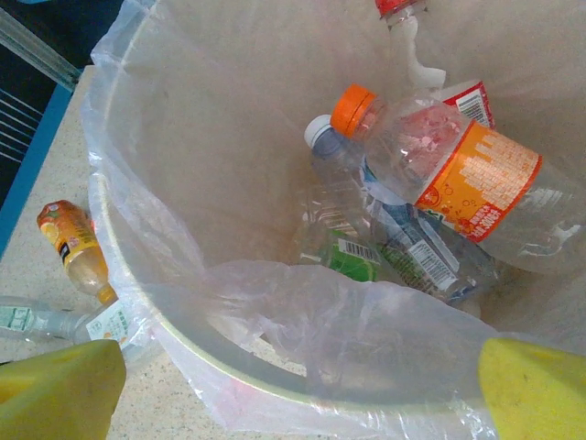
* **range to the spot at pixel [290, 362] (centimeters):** 13.3
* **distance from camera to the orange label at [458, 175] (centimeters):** 19.0
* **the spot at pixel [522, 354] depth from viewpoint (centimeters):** 7.8
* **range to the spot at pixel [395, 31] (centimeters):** 24.2
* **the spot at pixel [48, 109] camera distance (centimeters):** 74.9
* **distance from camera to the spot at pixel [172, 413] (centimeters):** 43.6
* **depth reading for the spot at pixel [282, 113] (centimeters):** 29.9
